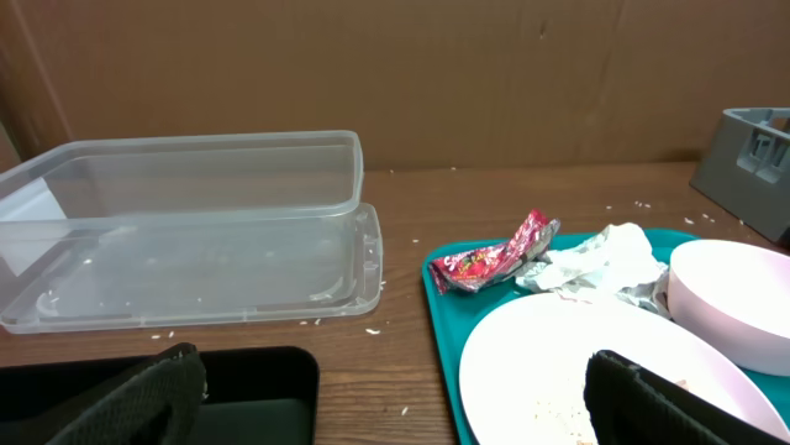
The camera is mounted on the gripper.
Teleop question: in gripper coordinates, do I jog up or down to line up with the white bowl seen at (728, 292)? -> Move the gripper down.
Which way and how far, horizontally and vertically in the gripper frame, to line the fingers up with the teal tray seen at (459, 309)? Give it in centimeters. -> Move the gripper 5.5 cm right and 14.6 cm down.
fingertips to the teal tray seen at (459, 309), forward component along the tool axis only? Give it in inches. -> Around 8.2 in to go.
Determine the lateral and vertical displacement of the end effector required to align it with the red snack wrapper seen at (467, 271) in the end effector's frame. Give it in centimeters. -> Go 6.5 cm right and 12.7 cm down.
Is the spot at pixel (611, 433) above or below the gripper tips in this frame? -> The spot at pixel (611, 433) appears below the gripper tips in the frame.
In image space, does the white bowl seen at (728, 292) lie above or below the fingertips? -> The white bowl seen at (728, 292) appears above the fingertips in the frame.
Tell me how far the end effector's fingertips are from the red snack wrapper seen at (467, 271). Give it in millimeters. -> 278 mm in a straight line.
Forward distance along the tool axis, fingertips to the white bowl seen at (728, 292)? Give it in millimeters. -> 218 mm from the fingertips.
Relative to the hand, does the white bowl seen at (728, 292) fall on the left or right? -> That's right.
